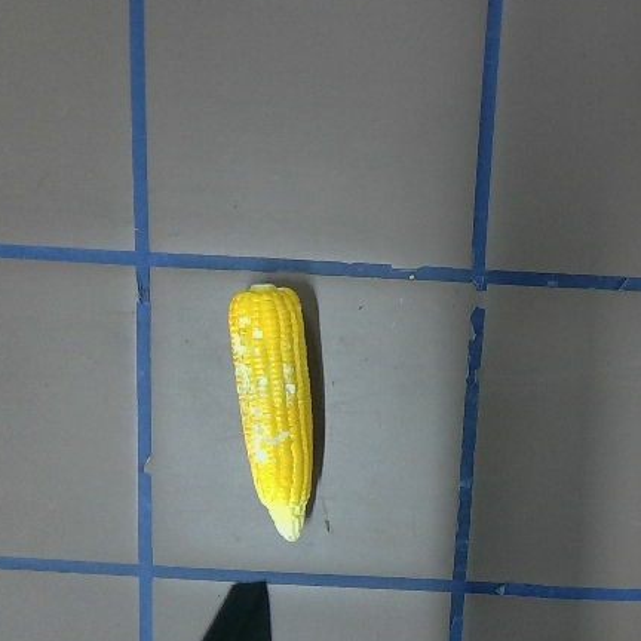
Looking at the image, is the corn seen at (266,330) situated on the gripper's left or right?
Left.
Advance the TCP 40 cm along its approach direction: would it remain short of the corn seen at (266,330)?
No.
